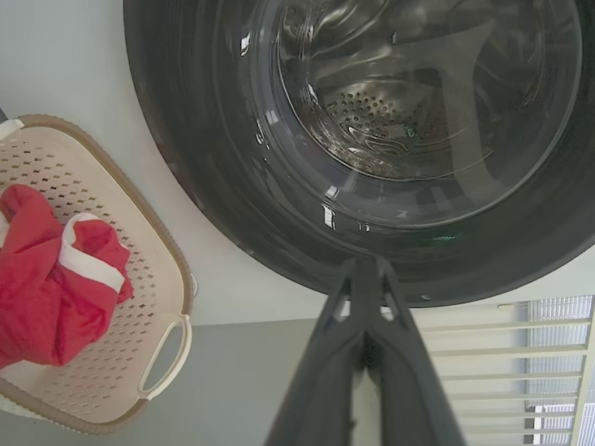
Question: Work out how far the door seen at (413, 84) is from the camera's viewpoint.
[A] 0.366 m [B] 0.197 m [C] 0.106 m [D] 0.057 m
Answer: A

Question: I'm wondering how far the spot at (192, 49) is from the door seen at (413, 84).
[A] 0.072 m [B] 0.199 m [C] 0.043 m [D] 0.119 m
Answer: B

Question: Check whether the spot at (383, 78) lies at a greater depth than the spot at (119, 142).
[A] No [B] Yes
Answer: A

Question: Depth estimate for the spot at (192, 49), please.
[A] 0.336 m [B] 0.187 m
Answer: A

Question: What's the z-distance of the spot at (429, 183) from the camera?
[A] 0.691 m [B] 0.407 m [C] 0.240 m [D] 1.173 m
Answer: B

